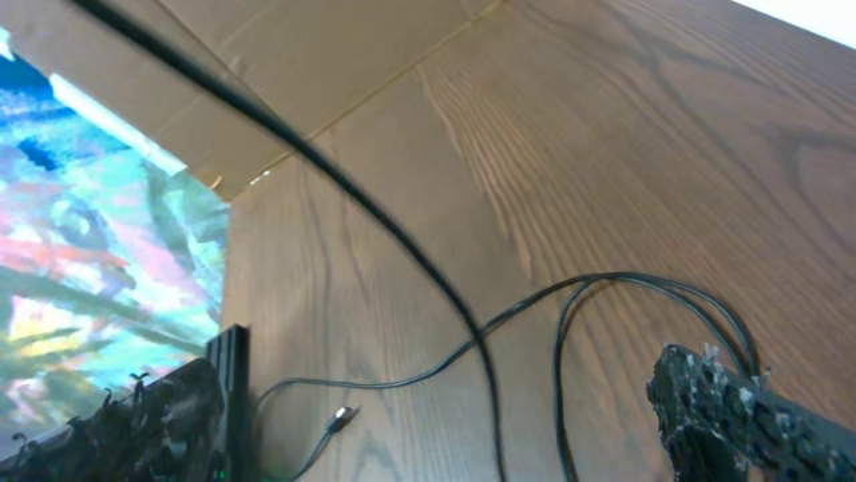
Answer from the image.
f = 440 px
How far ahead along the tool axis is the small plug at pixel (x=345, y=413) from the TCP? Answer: 10.4 in
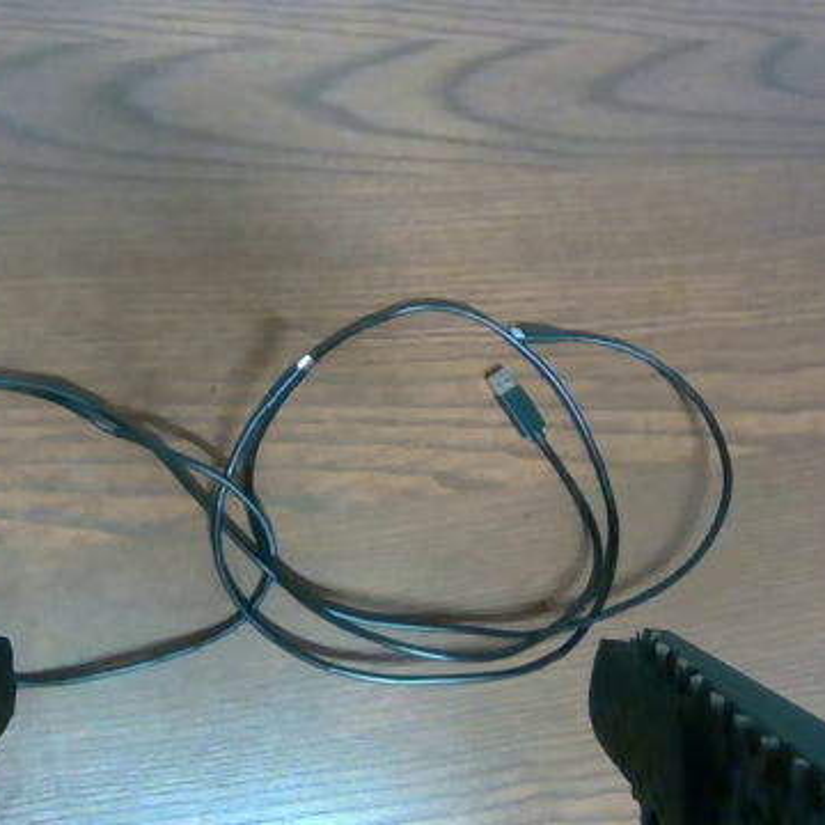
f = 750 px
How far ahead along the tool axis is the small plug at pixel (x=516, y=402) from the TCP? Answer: 12.0 in
